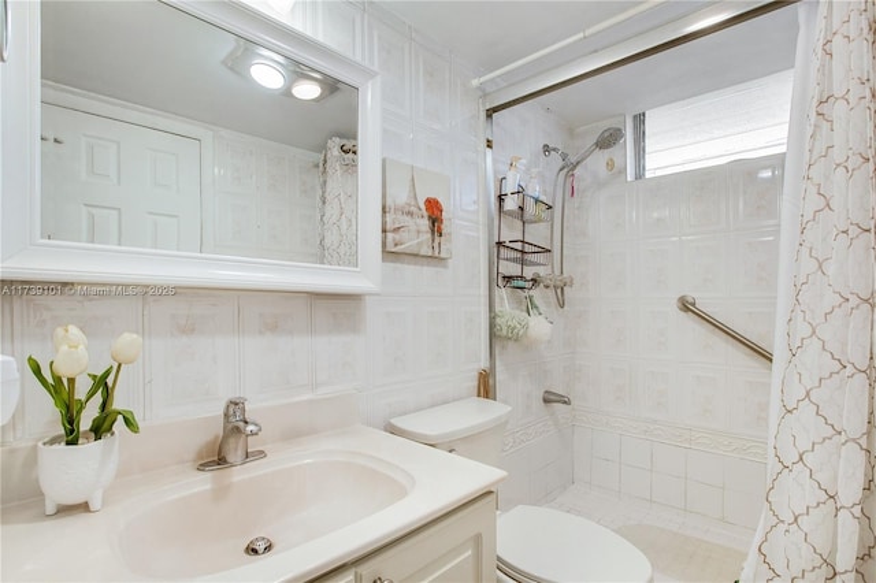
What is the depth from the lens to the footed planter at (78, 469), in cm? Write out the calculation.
Edge pixels: (54, 435), (54, 514)
True size parallel to the image plane ≈ 12.5 cm
Size in pixels = 514 − 435 = 79 px
Focal length ≈ 430 px
Distance from the camera = focal length × true size / size in pixels = 430 × 12.5 / 79 = 68.0 cm
